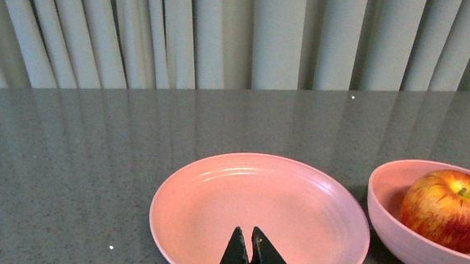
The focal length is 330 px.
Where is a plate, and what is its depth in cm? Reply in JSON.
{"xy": [276, 204], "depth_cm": 34.0}
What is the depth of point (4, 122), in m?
0.529
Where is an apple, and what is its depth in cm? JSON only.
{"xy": [440, 208], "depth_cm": 25.7}
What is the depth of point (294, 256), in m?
0.283
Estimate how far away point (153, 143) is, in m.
0.471
